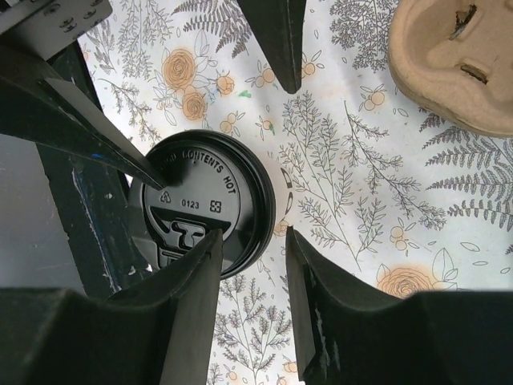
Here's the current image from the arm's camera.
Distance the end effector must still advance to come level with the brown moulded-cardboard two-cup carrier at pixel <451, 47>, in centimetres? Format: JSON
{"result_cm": 11.9}
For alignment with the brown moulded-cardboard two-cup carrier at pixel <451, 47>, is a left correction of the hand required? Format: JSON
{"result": false}
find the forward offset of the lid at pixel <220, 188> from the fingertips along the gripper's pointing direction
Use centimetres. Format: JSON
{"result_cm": 2.8}
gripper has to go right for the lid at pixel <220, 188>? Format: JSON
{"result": false}
